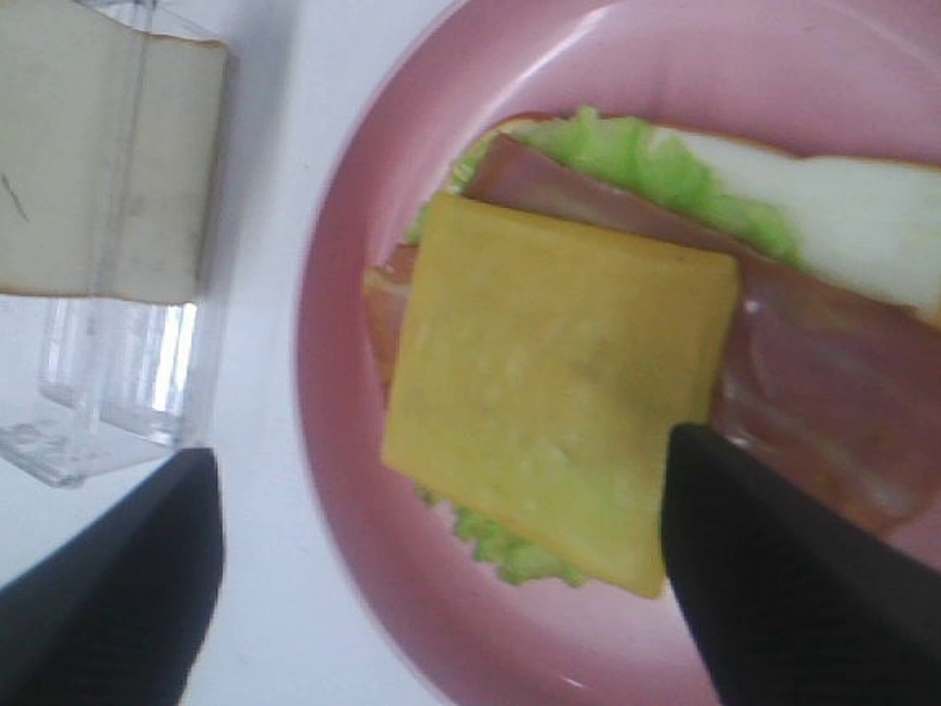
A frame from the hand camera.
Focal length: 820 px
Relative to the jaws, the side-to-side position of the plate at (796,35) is nine centimetres right.
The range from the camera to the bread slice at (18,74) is twenty-six centimetres.
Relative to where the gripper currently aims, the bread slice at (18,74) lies thirteen centimetres left and four centimetres up.
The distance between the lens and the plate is nineteen centimetres.
